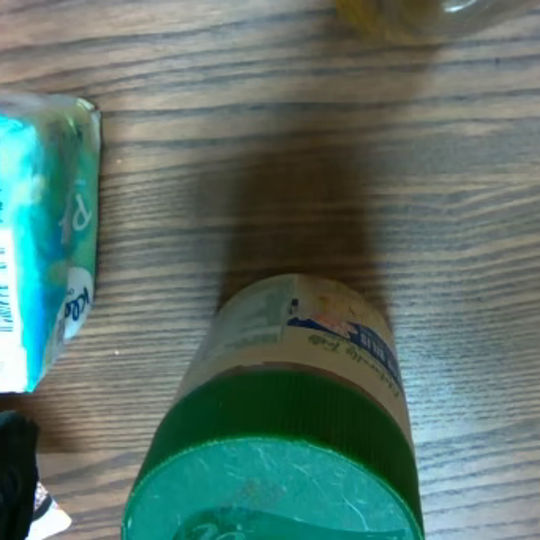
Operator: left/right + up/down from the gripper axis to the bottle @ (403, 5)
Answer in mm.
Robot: right by 27 millimeters / up by 75 millimeters
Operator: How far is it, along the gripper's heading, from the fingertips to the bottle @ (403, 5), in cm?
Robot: 9.0 centimeters
